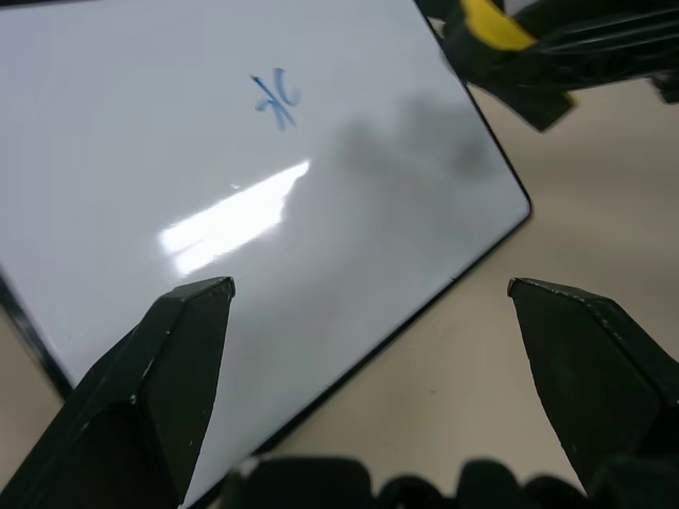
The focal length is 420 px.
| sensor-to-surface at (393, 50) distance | 10.1 inches |
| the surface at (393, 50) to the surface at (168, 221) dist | 7.0 inches |
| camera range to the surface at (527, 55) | 5.9 inches |
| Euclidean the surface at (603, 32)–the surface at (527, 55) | 0.9 inches |
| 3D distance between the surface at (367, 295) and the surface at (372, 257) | 0.8 inches |
